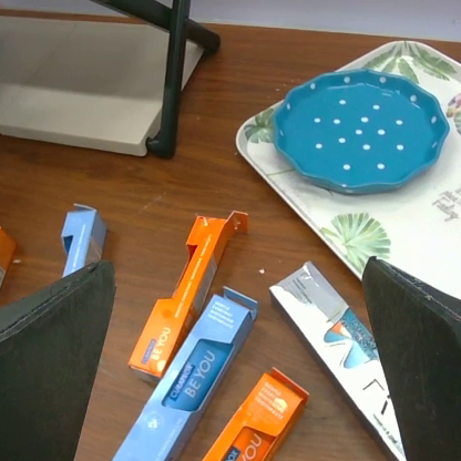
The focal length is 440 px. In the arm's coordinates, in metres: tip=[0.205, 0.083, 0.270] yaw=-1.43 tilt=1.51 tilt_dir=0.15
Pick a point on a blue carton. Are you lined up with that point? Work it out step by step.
Blue carton: at (152, 447)
Spot straight below the gripper: (278, 414)
Gap right in the picture ≈ -0.097 m
Gap up in the picture ≈ -0.021 m
Picture right, in the arm's axes = (cos(yaw), sin(yaw)) = (cos(-1.43), sin(-1.43)) = (0.140, -0.990)
Picture up, in the arm's axes = (-sin(yaw), cos(yaw)) = (0.990, 0.140)
Move = gap right · picture right + gap up · picture up = -0.097 · (0.140, -0.990) + (-0.021) · (0.990, 0.140) = (-0.034, 0.093) m
Target = tip + move = (0.205, 0.083) + (-0.034, 0.093) = (0.171, 0.176) m
Distance to move = √((-0.034)² + 0.093²) = 0.099 m
Lined up (within 0.02 m)? 0.099 ≥ 0.02, so no
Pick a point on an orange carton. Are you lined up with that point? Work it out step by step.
Orange carton: at (258, 428)
Spot straight below the gripper: (278, 414)
Gap right in the picture ≈ -0.015 m
Gap up in the picture ≈ -0.009 m
Picture right, in the arm's axes = (cos(yaw), sin(yaw)) = (cos(-1.43), sin(-1.43)) = (0.140, -0.990)
Picture up, in the arm's axes = (-sin(yaw), cos(yaw)) = (0.990, 0.140)
Move = gap right · picture right + gap up · picture up = -0.015 · (0.140, -0.990) + (-0.009) · (0.990, 0.140) = (-0.011, 0.014) m
Target = tip + move = (0.205, 0.083) + (-0.011, 0.014) = (0.194, 0.097) m
Distance to move = √((-0.011)² + 0.014²) = 0.018 m
Lined up (within 0.02 m)? 0.018 < 0.02, so yes
